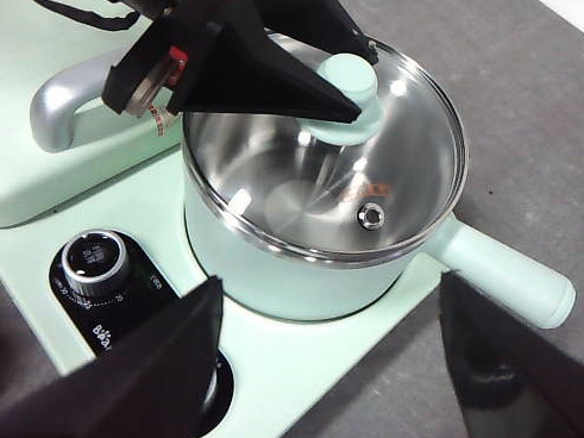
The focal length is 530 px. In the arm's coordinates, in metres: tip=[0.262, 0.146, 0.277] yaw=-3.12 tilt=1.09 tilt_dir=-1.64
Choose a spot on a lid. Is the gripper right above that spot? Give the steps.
Lid: at (333, 158)
Going straight down, the gripper lands: below the picture
Offset right in the picture ≈ 0.023 m
Offset up in the picture ≈ 0.150 m
Picture right, in the arm's axes = (cos(yaw), sin(yaw)) = (cos(-3.12), sin(-3.12)) = (-1.000, -0.022)
Picture up, in the arm's axes = (-sin(yaw), cos(yaw)) = (0.022, -1.000)
Move = offset right · picture right + offset up · picture up = 0.023 · (-1.000, -0.022) + 0.150 · (0.022, -1.000) = (-0.020, -0.151) m
Goal = tip + move = (0.262, 0.146) + (-0.020, -0.151) = (0.242, -0.005) m
Length of the move = √((-0.020)² + (-0.151)²) = 0.152 m
Lined up (within 0.02 m)? 0.152 ≥ 0.02, so no
